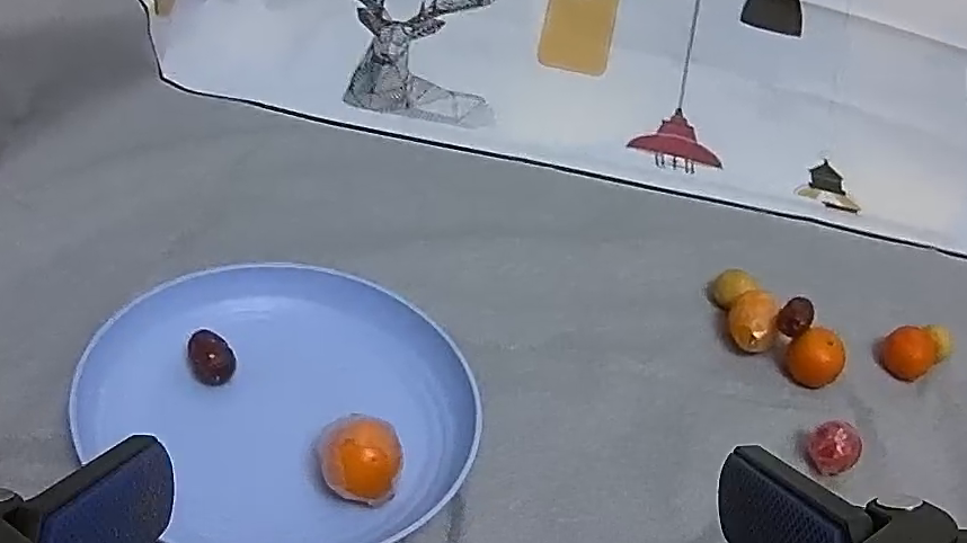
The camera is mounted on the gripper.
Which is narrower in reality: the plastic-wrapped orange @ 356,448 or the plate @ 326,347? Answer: plastic-wrapped orange
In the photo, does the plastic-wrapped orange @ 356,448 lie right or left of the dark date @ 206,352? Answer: right
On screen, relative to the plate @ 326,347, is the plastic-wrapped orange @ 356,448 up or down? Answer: down
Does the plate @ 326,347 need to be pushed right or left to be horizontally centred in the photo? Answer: right
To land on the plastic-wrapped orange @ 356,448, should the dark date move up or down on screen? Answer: down
